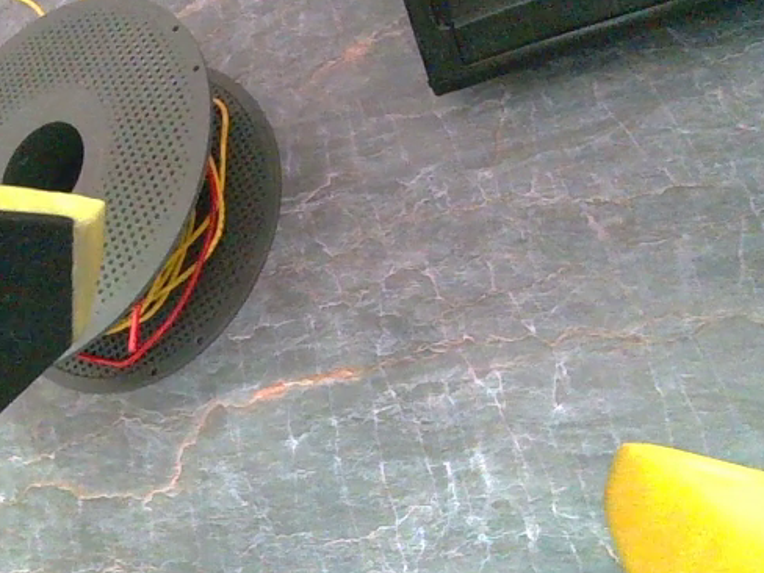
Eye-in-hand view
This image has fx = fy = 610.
Relative to the gripper, the round dark grey perforated spool @ (234, 268) is on the left.
Along the tool axis, the round dark grey perforated spool @ (234, 268) sits beyond the tool tip by twenty centimetres.
